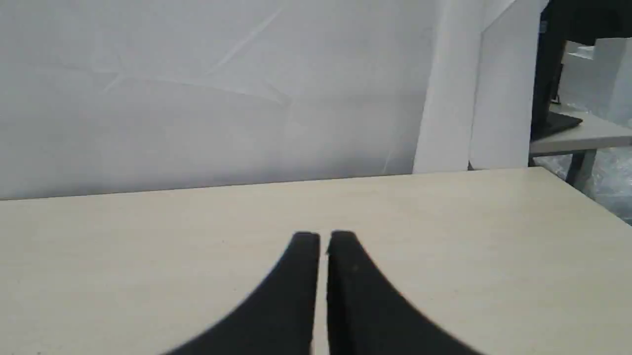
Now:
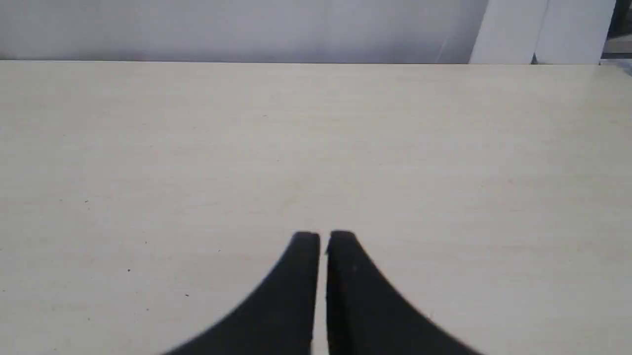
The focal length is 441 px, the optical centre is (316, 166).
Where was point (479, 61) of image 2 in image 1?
[421, 171]
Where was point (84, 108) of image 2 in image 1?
[42, 250]
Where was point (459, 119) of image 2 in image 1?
[408, 230]
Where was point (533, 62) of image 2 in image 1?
[469, 168]
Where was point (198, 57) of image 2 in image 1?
[158, 185]
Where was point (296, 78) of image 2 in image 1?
[254, 200]
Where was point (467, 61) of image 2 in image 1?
[411, 171]
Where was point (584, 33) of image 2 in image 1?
[509, 140]
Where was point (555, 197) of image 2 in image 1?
[501, 304]
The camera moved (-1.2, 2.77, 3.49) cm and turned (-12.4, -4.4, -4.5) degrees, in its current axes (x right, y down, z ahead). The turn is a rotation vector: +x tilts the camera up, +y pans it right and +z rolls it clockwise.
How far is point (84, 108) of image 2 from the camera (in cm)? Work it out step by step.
Same point in image 1: (42, 250)
Lens distortion: small
With the camera's turn undone = (42, 250) rotated by (12.4, 4.4, 4.5) degrees = (88, 133)
Disparity in y = 133 − 108 = 25 px
Pixels from centre = 133 − 166 = -33 px
Depth = (focal length × move down − pixels from centre × move ahead) / disparity = (441 × 2.77 − (-33) × 3.49) / 25 = (1221.57 − (-115.17)) / 25 = 1336.74 / 25 = 53.5 cm
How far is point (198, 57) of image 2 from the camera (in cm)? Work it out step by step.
Same point in image 1: (158, 185)
Lens distortion: small
With the camera's turn undone = (158, 185) rotated by (12.4, 4.4, 4.5) degrees = (196, 78)
Disparity in y = 78 − 57 = 21 px
Pixels from centre = 78 − 166 = -88 px
Depth = (focal length × move down − pixels from centre × move ahead) / disparity = (441 × 2.77 − (-88) × 3.49) / 21 = (1221.57 − (-307.12)) / 21 = 1528.69 / 21 = 72.8 cm
